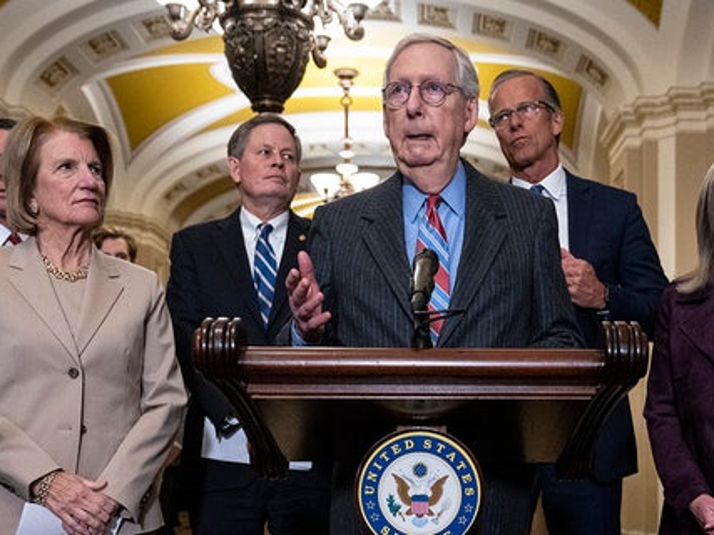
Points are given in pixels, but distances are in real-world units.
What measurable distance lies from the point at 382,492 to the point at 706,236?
1398 mm

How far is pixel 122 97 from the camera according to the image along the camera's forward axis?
44.3 ft

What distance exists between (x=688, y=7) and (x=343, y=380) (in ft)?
24.6

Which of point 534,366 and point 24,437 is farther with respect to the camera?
point 24,437

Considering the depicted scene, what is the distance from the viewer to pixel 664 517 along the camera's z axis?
2607 mm

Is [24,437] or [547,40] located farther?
[547,40]

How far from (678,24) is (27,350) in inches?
282

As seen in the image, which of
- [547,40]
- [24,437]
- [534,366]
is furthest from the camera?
[547,40]

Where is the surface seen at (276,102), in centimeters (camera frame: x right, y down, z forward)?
(-35, -73, 535)

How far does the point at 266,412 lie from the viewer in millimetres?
1630

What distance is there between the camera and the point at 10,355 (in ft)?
7.99

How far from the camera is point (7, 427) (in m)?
2.38

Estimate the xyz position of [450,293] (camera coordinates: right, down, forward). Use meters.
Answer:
(0.15, 0.04, 1.88)

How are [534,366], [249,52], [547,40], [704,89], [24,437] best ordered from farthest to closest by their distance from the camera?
[547,40], [704,89], [249,52], [24,437], [534,366]

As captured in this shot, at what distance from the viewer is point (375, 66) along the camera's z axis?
1221 cm

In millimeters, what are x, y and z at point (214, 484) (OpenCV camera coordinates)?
(-349, 532, 2982)

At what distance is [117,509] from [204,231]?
3.41 ft

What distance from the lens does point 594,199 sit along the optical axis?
2998 millimetres

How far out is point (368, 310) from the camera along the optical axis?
189 centimetres

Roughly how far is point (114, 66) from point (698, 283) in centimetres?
919

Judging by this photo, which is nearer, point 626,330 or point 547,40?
point 626,330

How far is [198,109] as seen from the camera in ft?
46.2

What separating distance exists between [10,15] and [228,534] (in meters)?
7.46
